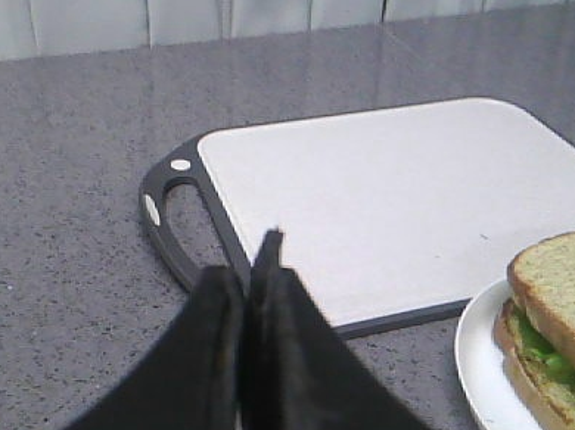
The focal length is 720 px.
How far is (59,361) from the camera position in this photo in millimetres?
406

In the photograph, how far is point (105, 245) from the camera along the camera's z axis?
48.9cm

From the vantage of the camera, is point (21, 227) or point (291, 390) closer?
point (291, 390)

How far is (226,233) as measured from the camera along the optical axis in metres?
0.496

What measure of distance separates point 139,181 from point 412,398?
26.7 centimetres

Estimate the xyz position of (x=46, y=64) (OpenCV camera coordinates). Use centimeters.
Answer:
(-24.5, -15.3, 71.6)

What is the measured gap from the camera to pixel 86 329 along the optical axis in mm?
426

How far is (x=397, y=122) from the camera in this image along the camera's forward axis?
0.635m

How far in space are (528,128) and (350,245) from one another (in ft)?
0.791

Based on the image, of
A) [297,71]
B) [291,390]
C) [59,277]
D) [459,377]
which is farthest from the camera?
[297,71]

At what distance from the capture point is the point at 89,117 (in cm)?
63.4

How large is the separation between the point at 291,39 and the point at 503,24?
26.1cm

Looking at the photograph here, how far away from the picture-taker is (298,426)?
0.247ft

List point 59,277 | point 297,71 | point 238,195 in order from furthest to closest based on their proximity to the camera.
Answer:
point 297,71
point 238,195
point 59,277

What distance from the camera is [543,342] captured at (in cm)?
39.6

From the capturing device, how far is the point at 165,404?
0.254ft

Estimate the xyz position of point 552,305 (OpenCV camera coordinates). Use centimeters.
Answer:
(13.4, 4.5, 38.1)

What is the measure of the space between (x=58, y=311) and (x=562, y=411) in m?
0.282

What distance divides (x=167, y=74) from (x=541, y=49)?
16.26 inches

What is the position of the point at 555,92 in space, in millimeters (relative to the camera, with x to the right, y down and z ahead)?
(262, -121, 717)

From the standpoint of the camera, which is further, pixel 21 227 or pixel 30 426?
pixel 21 227

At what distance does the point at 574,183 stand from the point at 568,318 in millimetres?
227

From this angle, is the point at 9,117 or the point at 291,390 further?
the point at 9,117
